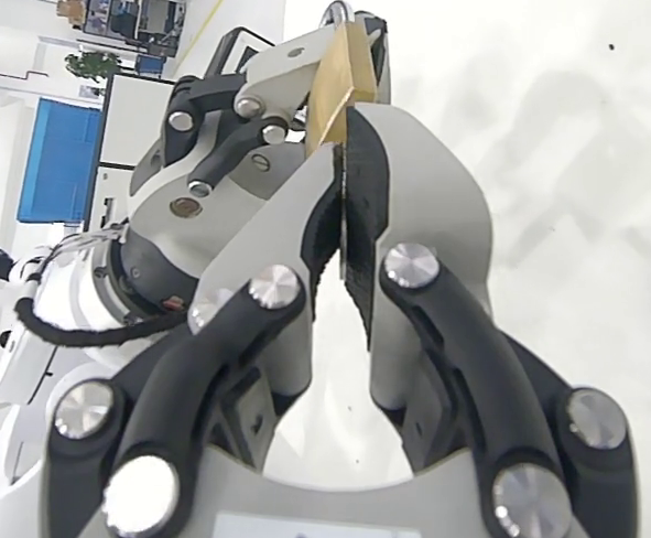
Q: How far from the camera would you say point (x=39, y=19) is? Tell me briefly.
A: Somewhere near 164.1 in.
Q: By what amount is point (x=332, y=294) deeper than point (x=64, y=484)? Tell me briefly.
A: It's 13.8 in deeper.
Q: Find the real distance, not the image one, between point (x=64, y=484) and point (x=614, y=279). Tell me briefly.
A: I get 7.3 in.
